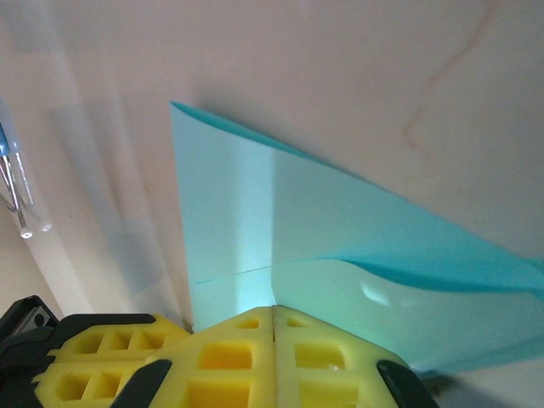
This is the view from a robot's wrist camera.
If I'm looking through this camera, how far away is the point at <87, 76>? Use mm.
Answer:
124 millimetres
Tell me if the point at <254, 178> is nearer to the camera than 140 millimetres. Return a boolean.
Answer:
true
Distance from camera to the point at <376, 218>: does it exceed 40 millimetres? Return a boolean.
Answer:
true
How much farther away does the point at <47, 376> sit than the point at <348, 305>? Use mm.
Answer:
44 millimetres
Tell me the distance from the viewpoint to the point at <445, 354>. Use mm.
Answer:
60 millimetres
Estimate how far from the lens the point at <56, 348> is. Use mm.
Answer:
129 millimetres
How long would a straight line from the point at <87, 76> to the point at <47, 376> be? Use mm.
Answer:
110 millimetres
